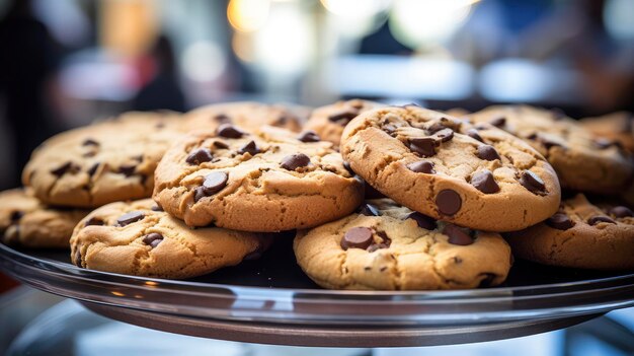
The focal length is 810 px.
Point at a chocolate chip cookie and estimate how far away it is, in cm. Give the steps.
Position in the image: (451, 168)
Opposite edges: (343, 134), (558, 201)
Size in pixels = √((558 - 343)² + (201 - 134)²) = 225 px
Actual size ≈ 8.3 cm
Distance = focal length · actual size / size in pixels = 810 · 8.3 / 225 = 29.9 cm
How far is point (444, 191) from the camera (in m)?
0.283
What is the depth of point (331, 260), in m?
0.282
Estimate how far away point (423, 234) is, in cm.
29.3
